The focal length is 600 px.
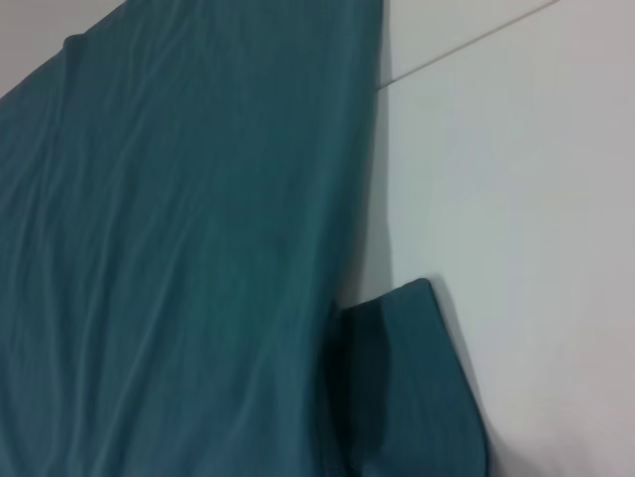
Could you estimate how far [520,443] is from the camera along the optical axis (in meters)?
0.228

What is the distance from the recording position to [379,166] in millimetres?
327

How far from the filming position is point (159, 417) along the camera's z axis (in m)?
0.337

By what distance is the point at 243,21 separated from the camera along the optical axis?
47.0 centimetres

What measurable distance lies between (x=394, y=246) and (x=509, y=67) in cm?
10.8

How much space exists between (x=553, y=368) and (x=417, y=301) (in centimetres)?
6.5

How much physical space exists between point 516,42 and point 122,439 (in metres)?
0.304

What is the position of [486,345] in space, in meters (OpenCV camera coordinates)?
(0.068, 0.043, 0.251)

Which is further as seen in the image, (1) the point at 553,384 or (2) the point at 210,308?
(2) the point at 210,308

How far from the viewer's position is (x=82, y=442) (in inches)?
14.40

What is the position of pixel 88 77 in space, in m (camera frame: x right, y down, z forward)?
(-0.227, -0.160, 0.588)

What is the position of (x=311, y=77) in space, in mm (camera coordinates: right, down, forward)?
(-8, -107, 392)

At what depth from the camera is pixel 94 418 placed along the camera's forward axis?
0.370m

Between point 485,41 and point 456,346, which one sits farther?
point 485,41

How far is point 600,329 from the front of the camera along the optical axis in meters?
0.228

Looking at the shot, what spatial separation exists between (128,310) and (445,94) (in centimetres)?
24.0

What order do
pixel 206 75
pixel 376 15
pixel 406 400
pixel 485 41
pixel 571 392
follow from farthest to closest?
pixel 206 75 > pixel 376 15 > pixel 485 41 > pixel 406 400 > pixel 571 392

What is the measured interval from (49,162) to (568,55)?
453mm

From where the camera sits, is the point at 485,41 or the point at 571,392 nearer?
the point at 571,392

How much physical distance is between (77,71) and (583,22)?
491 mm

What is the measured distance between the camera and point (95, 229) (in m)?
0.461

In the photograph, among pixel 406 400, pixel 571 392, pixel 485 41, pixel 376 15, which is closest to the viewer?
pixel 571 392

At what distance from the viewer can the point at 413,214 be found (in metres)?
0.300
